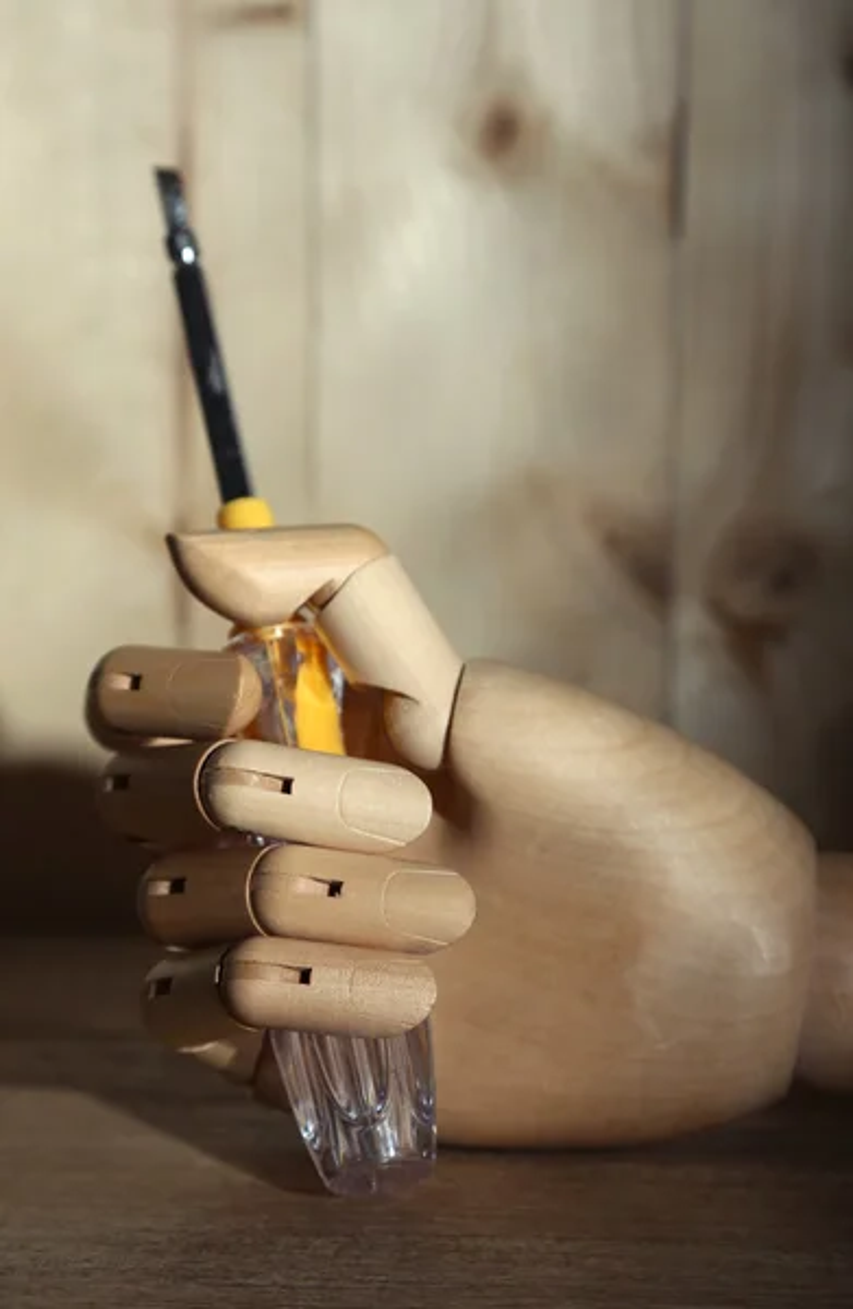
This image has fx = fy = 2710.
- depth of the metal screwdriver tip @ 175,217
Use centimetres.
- 53.1 cm.
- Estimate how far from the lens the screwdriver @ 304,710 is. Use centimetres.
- 50.6 cm.
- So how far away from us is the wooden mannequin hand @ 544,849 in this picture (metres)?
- 0.498 m.
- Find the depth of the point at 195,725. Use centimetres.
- 49.3 cm.
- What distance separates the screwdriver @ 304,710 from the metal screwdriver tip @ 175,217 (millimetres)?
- 103 mm.
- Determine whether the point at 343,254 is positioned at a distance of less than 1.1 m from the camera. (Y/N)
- Y.
